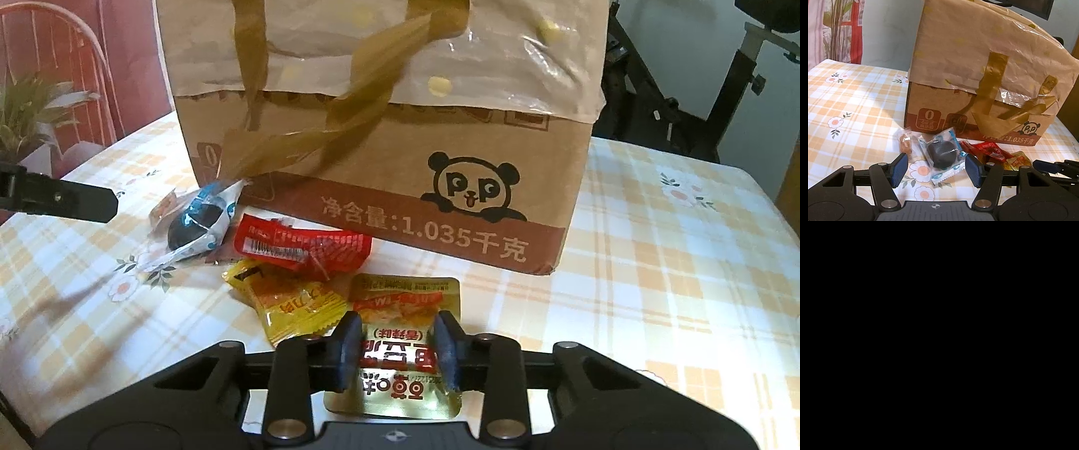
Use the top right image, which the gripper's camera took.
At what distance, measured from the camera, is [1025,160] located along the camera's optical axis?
0.886 feet

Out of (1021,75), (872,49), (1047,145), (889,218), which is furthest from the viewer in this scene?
(872,49)

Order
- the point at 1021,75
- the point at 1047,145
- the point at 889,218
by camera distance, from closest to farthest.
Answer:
1. the point at 889,218
2. the point at 1021,75
3. the point at 1047,145

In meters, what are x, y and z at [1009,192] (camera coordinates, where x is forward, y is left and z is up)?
(0.209, -0.103, -0.124)

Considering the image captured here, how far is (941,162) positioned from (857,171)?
143 mm

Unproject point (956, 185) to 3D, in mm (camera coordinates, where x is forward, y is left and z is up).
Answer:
(205, -19, -104)

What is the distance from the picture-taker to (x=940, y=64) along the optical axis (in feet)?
0.665

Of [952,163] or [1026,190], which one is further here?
[952,163]

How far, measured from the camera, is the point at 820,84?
305 mm

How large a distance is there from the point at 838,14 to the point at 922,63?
0.538 meters

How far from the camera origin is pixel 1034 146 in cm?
32.4

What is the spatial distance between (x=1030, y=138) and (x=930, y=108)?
0.733 ft

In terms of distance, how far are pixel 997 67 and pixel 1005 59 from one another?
1.6cm

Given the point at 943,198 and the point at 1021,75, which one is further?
the point at 1021,75

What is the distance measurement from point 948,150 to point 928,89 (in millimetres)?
90

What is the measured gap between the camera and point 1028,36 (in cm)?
17.7

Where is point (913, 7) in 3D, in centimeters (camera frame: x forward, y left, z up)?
(110.1, 23.1, 85.4)

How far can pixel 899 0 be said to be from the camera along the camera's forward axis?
968mm

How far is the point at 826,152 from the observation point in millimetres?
183

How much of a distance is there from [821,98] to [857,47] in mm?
503

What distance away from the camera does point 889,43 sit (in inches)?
44.79

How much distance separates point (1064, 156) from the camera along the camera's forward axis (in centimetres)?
31.8

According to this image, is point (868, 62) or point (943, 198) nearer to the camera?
point (943, 198)
